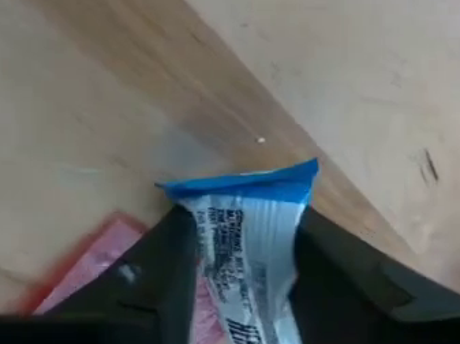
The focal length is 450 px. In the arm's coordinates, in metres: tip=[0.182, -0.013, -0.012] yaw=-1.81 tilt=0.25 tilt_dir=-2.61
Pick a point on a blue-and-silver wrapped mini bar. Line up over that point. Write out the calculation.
Blue-and-silver wrapped mini bar: at (251, 275)
Where the gripper would land: (247, 222)
Gap right in the picture ≈ -0.003 m
Gap up in the picture ≈ -0.002 m
Picture right, in the arm's axes = (cos(yaw), sin(yaw)) = (cos(-1.81), sin(-1.81)) = (-0.237, -0.972)
Picture up, in the arm's axes = (-sin(yaw), cos(yaw)) = (0.972, -0.237)
Move = gap right * picture right + gap up * picture up = -0.003 * (-0.237, -0.972) + (-0.002) * (0.972, -0.237) = (-0.001, 0.003) m
Goal = tip + move = (0.182, -0.013) + (-0.001, 0.003) = (0.181, -0.010) m
Distance to move = sqrt((-0.001)^2 + 0.003^2) = 0.003 m
Already lined up (within 0.02 m)? 0.003 < 0.02, so yes
